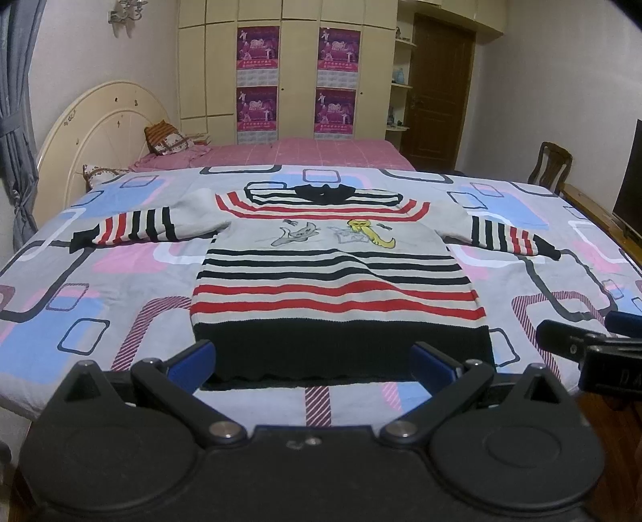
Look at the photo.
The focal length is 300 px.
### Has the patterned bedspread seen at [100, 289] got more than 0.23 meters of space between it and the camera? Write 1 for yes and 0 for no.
1

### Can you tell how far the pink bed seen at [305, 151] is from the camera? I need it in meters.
approximately 1.93 meters

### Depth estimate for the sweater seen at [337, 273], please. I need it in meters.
approximately 0.46 meters

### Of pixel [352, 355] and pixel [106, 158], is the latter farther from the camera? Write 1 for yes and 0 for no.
1

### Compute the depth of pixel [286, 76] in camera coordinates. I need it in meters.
approximately 2.38 meters

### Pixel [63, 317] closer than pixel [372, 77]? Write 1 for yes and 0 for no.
1

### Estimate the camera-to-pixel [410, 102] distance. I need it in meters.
approximately 3.00 meters

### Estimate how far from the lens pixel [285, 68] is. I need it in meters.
approximately 2.33 meters

